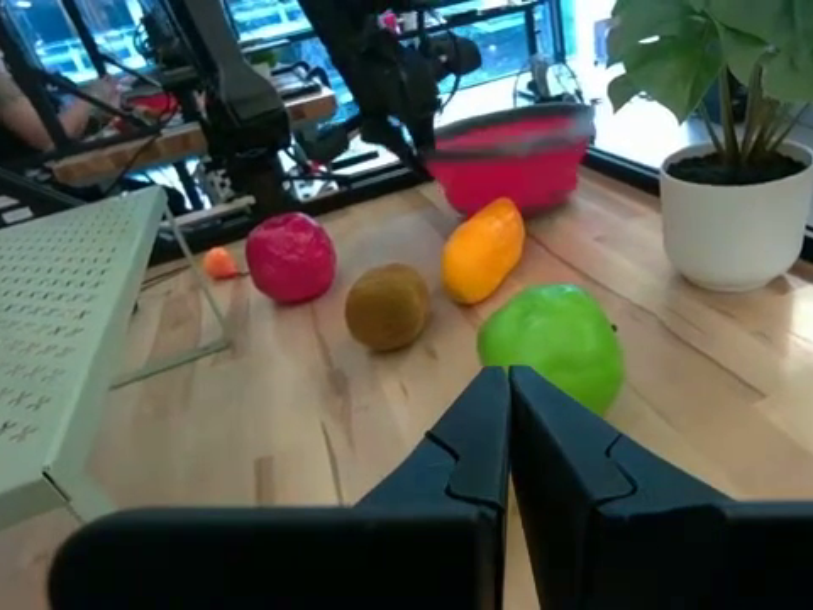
How far forward is the brown kiwi seen at (387, 312), measured from the fingertips along where the gripper points? A rough figure will do.
=> Around 256 millimeters.
How far forward is the green ball seen at (547, 332), measured from the fingertips along where the gripper points? A rough figure will do.
=> Around 151 millimeters.
Is the gripper pointing at the green ball seen at (547, 332) tightly enough, meaning within 42 millimeters? Return a boolean.
=> False
